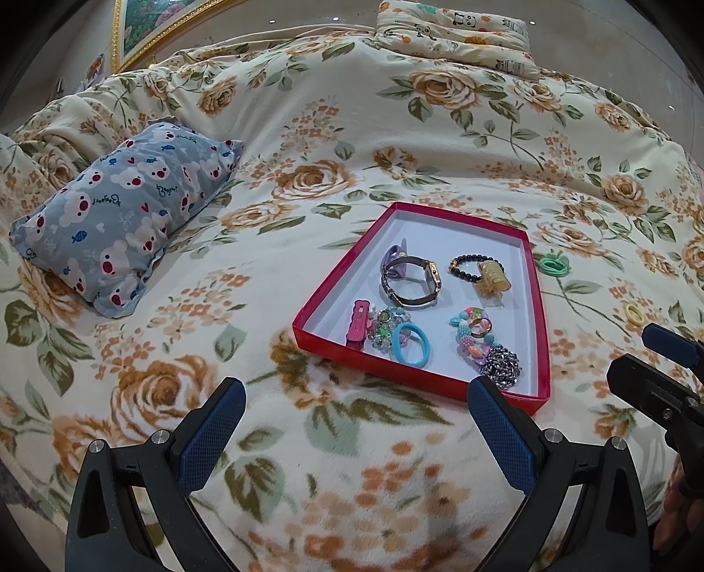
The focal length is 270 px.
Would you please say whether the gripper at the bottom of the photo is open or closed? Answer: It is open.
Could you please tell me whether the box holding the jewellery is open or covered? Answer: The box is open, with its contents in view.
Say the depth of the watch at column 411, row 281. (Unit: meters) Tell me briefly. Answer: Roughly 0.299 metres.
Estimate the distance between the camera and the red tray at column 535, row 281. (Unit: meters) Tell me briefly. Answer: Roughly 0.254 metres from the viewpoint.
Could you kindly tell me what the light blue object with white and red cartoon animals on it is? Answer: A pillow
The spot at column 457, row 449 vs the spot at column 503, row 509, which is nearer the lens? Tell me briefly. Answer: That would be the spot at column 503, row 509.
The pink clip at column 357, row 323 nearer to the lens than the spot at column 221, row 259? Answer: Yes
